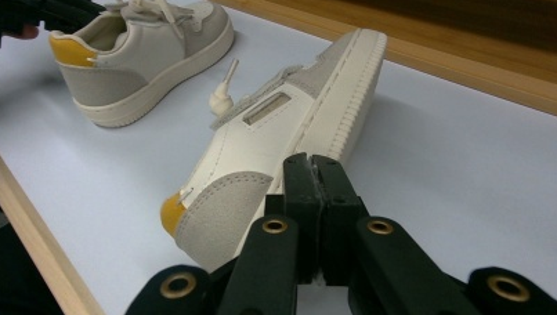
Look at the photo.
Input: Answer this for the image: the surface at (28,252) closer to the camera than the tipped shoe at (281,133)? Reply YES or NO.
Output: NO.
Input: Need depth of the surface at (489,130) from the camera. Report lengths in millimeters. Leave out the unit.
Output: 196
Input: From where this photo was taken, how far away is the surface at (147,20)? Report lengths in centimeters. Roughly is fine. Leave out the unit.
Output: 23
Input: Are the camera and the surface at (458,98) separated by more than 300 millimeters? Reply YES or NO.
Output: NO.
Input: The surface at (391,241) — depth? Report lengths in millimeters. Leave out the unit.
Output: 64
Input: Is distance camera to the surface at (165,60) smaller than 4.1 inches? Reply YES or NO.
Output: NO.
